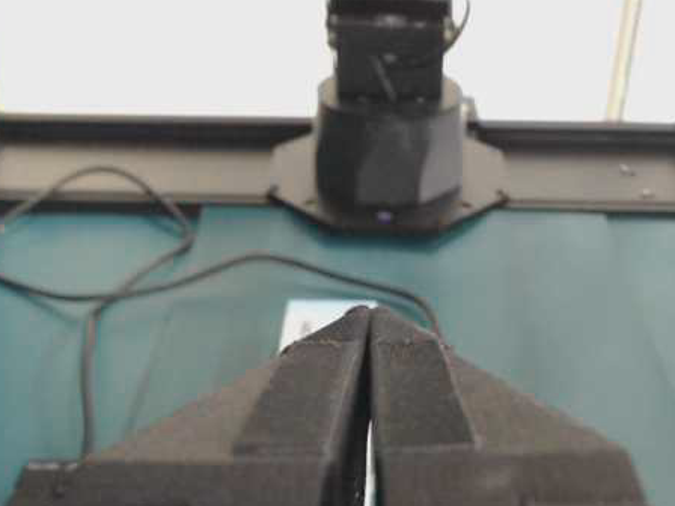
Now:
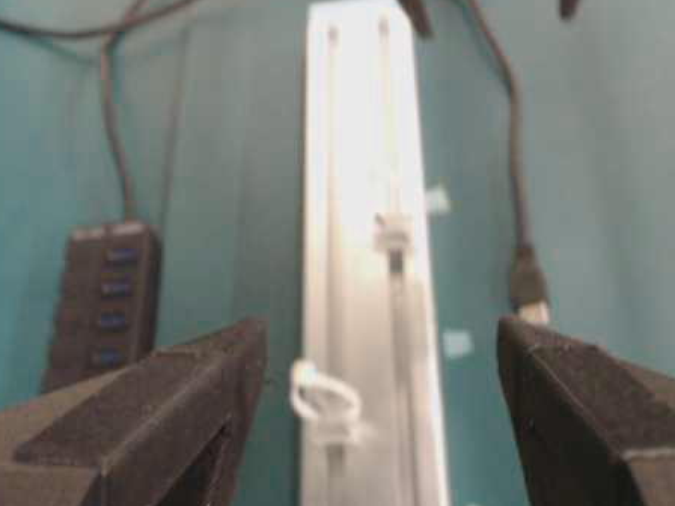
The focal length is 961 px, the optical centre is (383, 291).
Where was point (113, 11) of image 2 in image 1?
[108, 283]
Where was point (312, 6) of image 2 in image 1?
[290, 302]
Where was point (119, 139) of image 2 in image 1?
[89, 391]
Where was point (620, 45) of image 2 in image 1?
[560, 374]
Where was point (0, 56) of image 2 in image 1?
out of view
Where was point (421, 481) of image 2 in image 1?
out of view
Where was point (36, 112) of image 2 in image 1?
[15, 357]
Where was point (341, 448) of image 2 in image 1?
out of view
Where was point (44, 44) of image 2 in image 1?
[36, 302]
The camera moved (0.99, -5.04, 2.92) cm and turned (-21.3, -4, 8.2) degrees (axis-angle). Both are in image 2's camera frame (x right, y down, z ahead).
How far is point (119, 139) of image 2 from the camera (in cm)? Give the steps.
Same point in image 1: (89, 391)
Lens distortion: small
With the camera's turn undone = (89, 391) rotated by (21.3, 4, -8.2) degrees = (147, 67)
Parallax in y = 67 − 139 = -72 px
Pixels from centre = 67 − 291 = -224 px
Depth = (focal length × move down − pixels from centre × move ahead) / parallax = (961 × (-5.04) − (-224) × 2.92) / (-72) = (-4843.44 − (-654.08)) / (-72) = -4189.36 / (-72) = 58.2 cm
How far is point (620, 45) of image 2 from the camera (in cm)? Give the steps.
Same point in image 1: (560, 374)
Lens distortion: small
With the camera's turn undone = (560, 374) rotated by (21.3, 4, -8.2) degrees = (624, -25)
Parallax in y = -25 − 45 = -70 px
Pixels from centre = -25 − 291 = -316 px
Depth = (focal length × move down − pixels from centre × move ahead) / parallax = (961 × (-5.04) − (-316) × 2.92) / (-70) = (-4843.44 − (-922.72)) / (-70) = -3920.72 / (-70) = 56.0 cm
